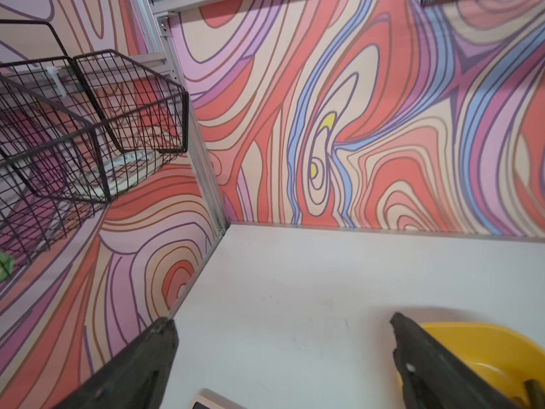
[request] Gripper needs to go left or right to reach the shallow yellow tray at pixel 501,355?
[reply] right
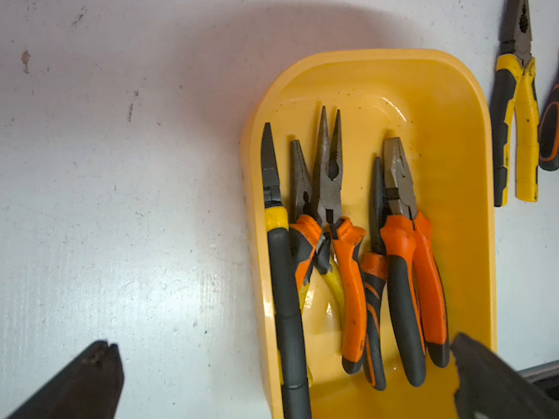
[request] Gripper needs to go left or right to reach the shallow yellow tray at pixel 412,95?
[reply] right
